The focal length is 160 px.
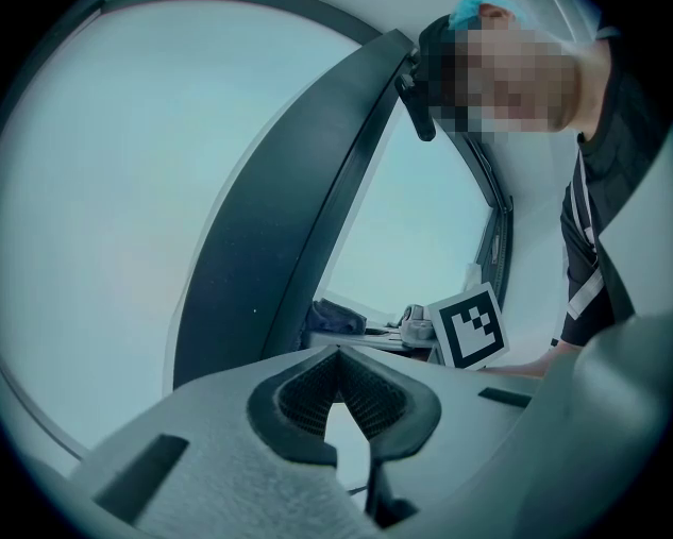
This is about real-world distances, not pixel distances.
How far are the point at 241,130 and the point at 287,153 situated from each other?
0.853ft

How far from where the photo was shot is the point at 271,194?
0.12 metres

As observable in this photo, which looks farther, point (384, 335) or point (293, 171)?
point (384, 335)

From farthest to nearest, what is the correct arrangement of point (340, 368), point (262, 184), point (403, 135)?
point (403, 135) → point (262, 184) → point (340, 368)

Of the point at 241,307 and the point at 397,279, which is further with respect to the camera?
the point at 397,279

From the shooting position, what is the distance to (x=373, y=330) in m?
0.20

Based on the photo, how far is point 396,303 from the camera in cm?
49.8

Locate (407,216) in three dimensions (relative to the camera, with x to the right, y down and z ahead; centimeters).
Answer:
(21.1, -15.8, 44.0)

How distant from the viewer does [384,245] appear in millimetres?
431

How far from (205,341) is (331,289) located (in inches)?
12.11

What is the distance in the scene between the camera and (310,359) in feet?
0.28

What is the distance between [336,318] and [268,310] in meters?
0.07

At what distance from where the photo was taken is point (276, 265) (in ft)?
0.43

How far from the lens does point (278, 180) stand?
12.3 centimetres

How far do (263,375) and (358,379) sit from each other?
0.170 feet

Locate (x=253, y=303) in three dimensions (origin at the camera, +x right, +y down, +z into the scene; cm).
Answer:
(-7.1, 2.9, 12.7)

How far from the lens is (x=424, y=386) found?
5.6cm

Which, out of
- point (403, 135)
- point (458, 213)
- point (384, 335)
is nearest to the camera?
point (384, 335)

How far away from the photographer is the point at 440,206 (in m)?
0.49

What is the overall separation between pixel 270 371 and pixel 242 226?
0.11 m

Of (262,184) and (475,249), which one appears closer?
(262,184)

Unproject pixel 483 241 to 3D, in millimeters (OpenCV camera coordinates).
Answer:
(747, -139, 645)

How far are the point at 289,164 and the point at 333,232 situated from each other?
0.08m
